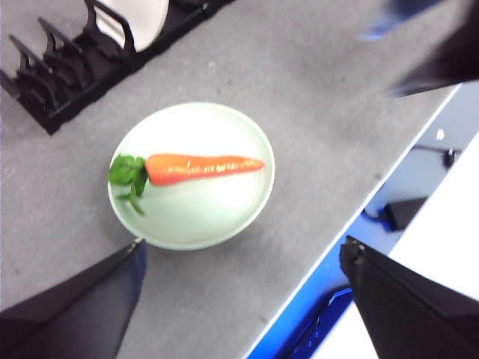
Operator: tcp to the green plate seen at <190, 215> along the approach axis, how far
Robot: The green plate seen at <190, 215> is 25.1 centimetres ahead.
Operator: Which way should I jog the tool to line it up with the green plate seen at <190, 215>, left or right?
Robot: I'd say left.
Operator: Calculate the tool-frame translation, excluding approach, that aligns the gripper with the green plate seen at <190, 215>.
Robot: In the gripper frame, pointing the fingers straight at the green plate seen at <190, 215> calls for a shift of 6.5 centimetres to the left and 11.0 centimetres down.
